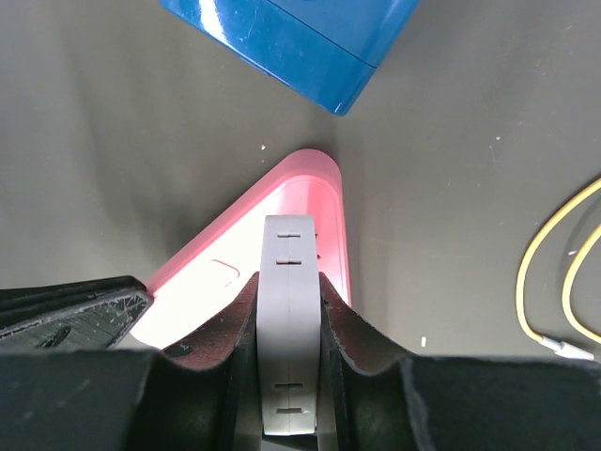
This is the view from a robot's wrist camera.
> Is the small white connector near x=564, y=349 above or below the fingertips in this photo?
Below
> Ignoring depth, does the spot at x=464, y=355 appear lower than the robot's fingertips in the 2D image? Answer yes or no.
Yes
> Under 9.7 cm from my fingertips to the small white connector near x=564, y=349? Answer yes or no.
No
